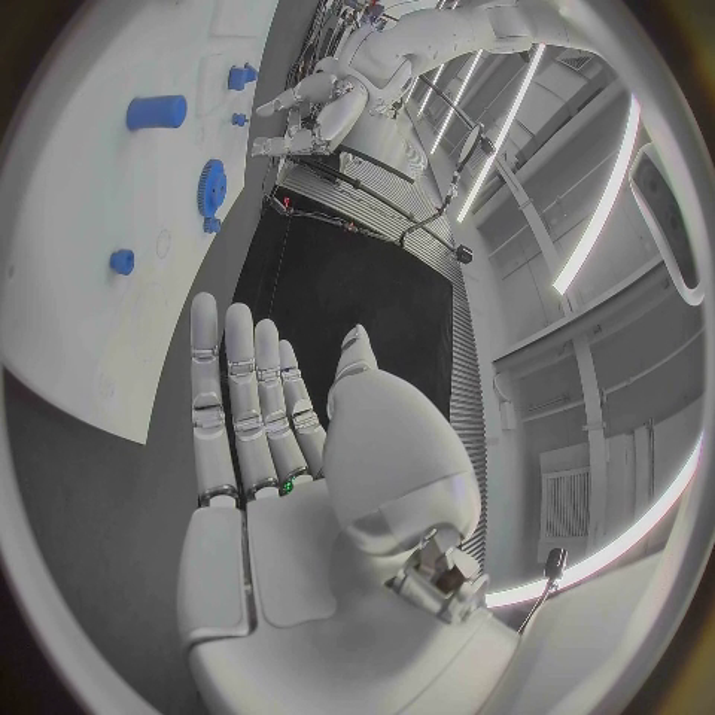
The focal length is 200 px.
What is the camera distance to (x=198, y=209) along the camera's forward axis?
0.590 ft

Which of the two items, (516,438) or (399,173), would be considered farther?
(516,438)

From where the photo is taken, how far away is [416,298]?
116.5 centimetres

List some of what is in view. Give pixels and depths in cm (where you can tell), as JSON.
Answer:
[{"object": "cylinder", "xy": [155, 112]}, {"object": "gear", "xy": [210, 185], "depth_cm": 17.4}, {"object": "board", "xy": [90, 195]}]

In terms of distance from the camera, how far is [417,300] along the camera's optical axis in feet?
3.84

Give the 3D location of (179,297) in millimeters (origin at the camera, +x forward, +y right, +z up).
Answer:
(189, -208, 58)

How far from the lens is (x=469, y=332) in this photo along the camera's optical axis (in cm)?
163.3

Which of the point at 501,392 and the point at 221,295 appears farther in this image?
the point at 501,392

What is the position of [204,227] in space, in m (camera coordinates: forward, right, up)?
(0.208, -0.196, 0.140)

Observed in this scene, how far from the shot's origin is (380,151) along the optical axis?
601 millimetres

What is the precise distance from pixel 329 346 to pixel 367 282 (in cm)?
35.9

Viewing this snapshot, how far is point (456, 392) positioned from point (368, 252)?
0.99 metres

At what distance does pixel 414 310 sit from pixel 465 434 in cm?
84.0

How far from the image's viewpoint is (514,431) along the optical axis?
5.908 feet

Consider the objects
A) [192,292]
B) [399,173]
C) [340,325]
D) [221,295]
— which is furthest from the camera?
[340,325]

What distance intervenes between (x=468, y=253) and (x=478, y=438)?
1145 millimetres

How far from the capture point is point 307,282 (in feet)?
2.84

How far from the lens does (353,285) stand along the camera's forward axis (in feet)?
3.18
